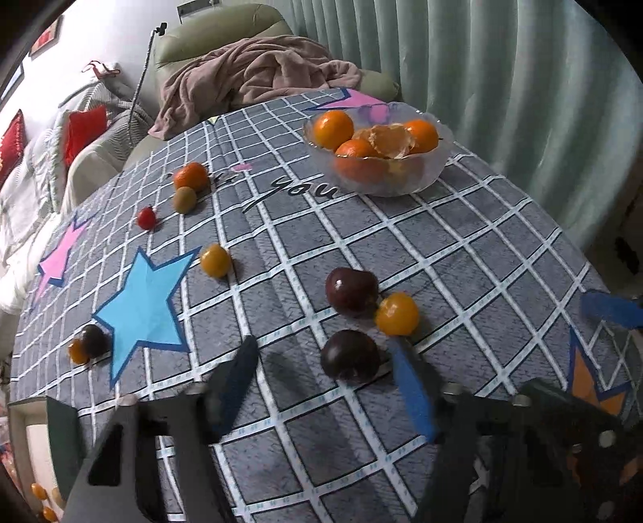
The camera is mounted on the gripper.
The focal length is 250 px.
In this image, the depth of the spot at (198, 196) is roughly 22.9 cm.
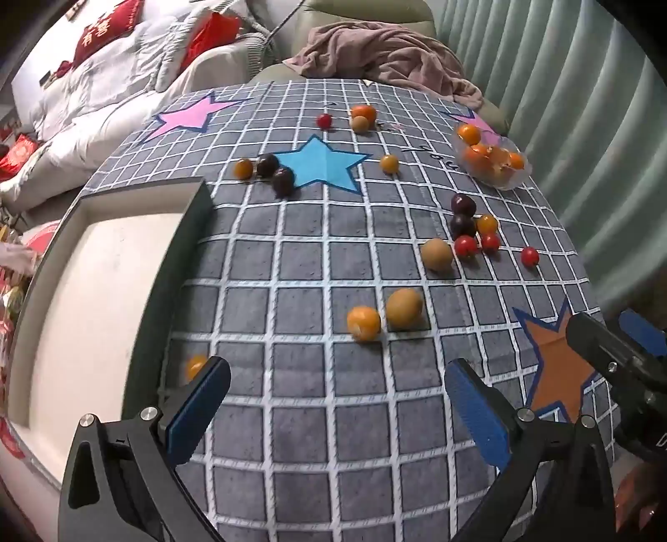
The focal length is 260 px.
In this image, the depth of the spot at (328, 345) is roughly 16.8 cm.
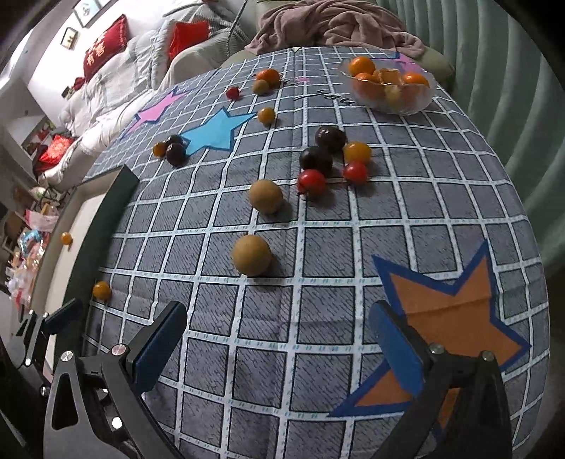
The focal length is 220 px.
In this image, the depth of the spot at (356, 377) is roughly 10.3 cm.
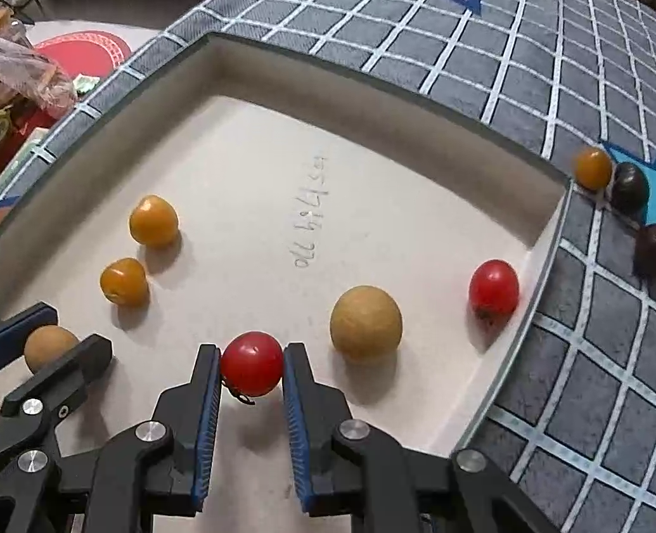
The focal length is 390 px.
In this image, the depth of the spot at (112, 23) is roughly 129.9 cm.
